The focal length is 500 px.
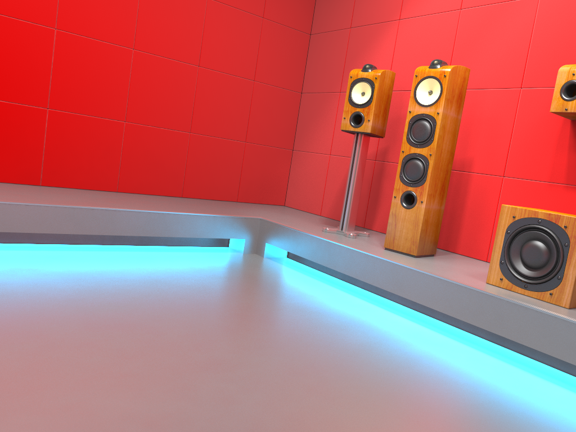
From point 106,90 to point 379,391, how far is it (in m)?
2.77

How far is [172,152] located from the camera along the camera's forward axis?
3751mm

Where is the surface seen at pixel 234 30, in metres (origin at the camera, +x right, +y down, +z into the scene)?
(-0.42, -1.44, 3.87)

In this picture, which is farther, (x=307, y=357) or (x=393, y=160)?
(x=393, y=160)

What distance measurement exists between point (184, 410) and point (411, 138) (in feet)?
6.30

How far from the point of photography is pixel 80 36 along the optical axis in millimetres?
3233

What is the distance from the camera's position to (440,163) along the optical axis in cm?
266

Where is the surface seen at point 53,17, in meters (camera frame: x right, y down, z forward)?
(-1.47, -1.24, 3.12)

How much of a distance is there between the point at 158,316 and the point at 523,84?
2.30 m

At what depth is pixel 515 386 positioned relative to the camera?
1746 millimetres

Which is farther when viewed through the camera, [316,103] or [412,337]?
[316,103]

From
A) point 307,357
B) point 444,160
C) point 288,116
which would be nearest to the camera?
point 307,357

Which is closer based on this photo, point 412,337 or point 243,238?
point 412,337

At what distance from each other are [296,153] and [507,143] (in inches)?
76.1

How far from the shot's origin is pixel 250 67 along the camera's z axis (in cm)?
401

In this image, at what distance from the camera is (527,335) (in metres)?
1.90

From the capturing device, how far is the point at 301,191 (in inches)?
169

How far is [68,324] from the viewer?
1.69 meters

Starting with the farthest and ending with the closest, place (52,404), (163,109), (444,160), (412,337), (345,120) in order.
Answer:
(163,109) → (345,120) → (444,160) → (412,337) → (52,404)

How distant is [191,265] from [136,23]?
1.80 metres

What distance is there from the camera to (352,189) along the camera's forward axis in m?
3.10

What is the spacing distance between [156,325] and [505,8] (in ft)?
8.53

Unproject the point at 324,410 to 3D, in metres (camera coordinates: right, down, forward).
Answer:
(0.10, 0.53, 1.37)
